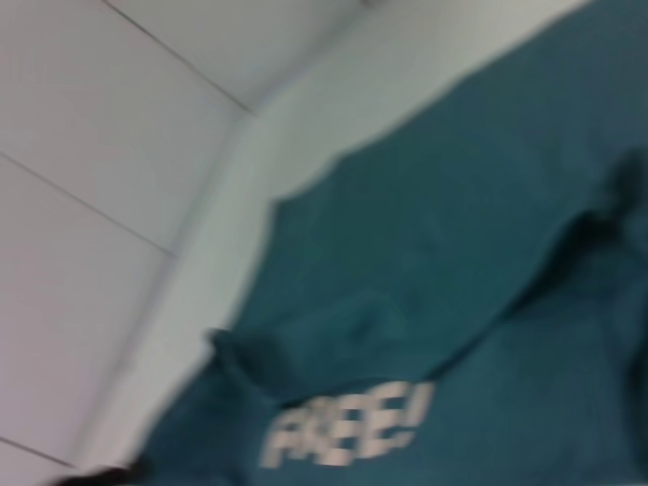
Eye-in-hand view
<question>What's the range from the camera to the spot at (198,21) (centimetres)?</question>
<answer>Roughly 114.3 cm</answer>
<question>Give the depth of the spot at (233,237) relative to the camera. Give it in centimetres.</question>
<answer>Roughly 91.6 cm</answer>
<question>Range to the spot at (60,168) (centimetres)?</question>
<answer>Roughly 102.7 cm</answer>
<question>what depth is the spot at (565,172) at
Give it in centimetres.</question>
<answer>Roughly 42.7 cm</answer>
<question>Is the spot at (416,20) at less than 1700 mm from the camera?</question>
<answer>Yep</answer>
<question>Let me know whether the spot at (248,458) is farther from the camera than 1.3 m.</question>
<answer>Nope</answer>
